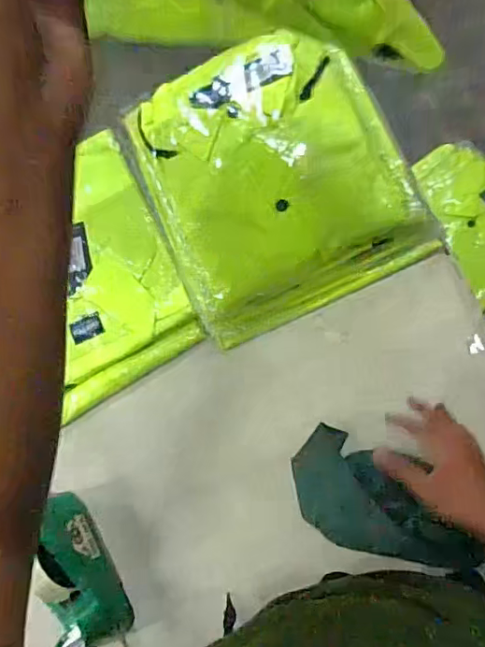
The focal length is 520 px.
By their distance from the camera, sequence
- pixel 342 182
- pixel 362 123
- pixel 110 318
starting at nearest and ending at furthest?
pixel 342 182 → pixel 362 123 → pixel 110 318

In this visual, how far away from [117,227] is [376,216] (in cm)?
37.0

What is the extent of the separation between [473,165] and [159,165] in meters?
0.726

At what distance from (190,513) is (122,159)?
1.716 ft

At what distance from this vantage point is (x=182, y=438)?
70.8cm

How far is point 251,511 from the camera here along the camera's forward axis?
67.3 centimetres

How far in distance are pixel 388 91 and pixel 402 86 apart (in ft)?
0.135

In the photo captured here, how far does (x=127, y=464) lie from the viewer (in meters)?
0.708

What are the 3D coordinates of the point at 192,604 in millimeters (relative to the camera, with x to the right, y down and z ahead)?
(-65, 367, 658)

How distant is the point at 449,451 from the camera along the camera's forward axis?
1.736 feet

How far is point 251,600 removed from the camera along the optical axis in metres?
0.640

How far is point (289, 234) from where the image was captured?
616mm

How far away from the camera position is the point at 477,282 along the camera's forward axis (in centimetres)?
107.7

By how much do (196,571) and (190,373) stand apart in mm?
263

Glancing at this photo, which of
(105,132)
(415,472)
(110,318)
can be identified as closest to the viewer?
(415,472)

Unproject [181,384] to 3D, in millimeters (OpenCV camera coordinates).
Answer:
(-83, 85, 714)

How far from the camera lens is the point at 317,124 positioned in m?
0.667

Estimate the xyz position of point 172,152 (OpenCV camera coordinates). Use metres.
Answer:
(-0.089, -0.217, 0.700)

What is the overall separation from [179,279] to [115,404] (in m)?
0.193

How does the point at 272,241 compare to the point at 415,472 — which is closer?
the point at 415,472

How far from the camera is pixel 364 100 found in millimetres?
678

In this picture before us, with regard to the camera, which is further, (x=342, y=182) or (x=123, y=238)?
(x=123, y=238)

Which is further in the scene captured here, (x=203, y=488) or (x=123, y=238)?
(x=123, y=238)
